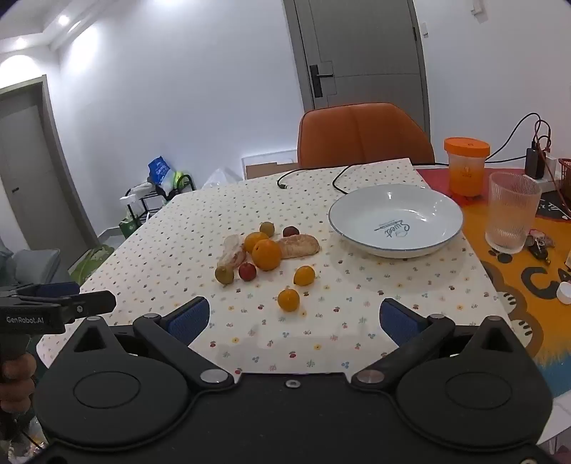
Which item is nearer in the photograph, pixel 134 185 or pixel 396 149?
pixel 396 149

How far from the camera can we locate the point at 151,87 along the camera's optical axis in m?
1.63

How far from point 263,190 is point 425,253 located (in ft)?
1.41

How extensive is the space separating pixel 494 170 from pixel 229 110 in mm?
1694

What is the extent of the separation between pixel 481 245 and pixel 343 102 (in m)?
1.57

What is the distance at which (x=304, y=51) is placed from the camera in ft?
4.74

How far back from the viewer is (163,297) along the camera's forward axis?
1.133ft

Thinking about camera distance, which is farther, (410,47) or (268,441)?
(410,47)

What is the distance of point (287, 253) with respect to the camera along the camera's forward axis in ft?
1.23

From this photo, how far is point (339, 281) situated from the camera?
0.32 m

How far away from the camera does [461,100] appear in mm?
1040

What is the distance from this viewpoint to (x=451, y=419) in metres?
0.04

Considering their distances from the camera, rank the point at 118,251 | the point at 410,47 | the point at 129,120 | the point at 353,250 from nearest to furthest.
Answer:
the point at 353,250 → the point at 118,251 → the point at 410,47 → the point at 129,120

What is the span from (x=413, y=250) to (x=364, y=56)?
1.67 m

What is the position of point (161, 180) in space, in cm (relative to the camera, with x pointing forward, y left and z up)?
(184.7, 102.0, 42.4)

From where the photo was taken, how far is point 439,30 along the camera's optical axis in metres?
0.97

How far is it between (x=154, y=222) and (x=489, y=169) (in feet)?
2.89

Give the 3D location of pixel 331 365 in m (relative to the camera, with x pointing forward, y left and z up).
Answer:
(0.221, -0.034, -0.118)

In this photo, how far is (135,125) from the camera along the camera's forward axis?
180.3 centimetres

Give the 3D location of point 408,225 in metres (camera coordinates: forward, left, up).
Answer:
(0.387, -0.178, 0.017)

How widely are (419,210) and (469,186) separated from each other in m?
0.15

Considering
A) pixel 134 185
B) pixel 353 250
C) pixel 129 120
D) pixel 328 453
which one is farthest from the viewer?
pixel 134 185

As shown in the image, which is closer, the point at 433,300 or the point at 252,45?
the point at 433,300
